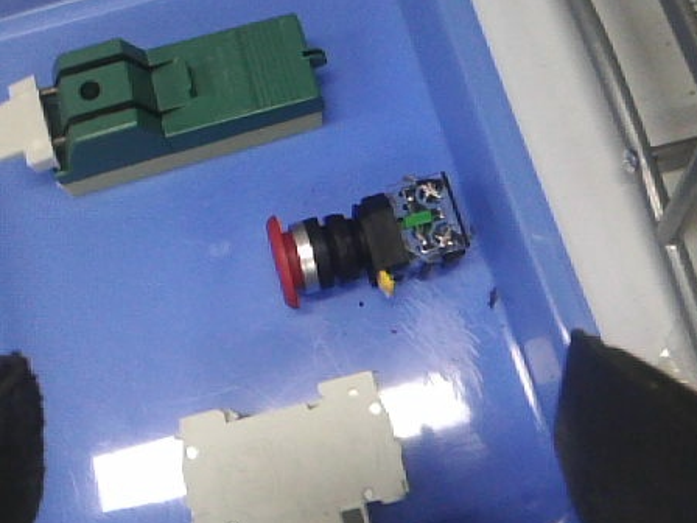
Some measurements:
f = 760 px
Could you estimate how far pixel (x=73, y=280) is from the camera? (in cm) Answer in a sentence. Looking through the camera, pixel (x=73, y=280) is about 32.8 centimeters away.
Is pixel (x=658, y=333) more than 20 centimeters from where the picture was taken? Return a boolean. true
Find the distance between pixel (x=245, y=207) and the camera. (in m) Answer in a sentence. The camera sees pixel (x=245, y=207) at a depth of 0.333 meters.
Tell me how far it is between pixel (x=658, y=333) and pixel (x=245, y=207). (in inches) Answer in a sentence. The vector from pixel (x=658, y=333) to pixel (x=245, y=207) has a length of 7.0 inches.
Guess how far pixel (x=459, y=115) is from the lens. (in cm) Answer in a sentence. Relative to the camera, pixel (x=459, y=115) sits at a depth of 32.4 centimeters.
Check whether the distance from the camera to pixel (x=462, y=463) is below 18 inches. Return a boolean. true
